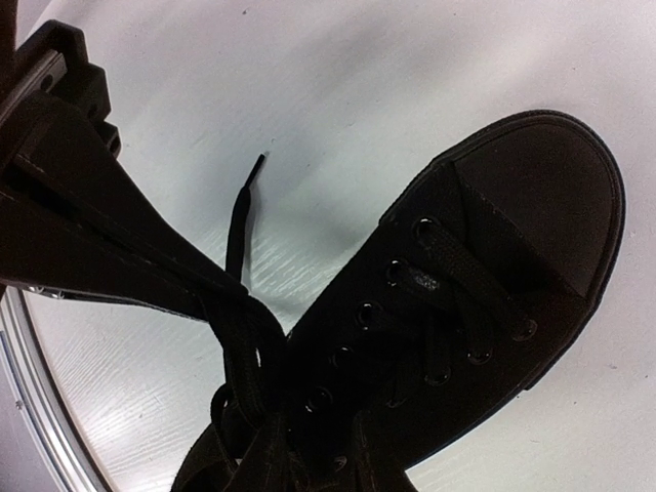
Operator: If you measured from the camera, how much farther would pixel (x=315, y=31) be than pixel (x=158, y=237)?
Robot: 0.084 m.
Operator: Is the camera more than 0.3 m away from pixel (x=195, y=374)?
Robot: No.
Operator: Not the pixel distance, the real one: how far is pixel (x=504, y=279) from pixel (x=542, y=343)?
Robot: 0.030 m.
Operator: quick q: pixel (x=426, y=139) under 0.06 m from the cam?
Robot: No.
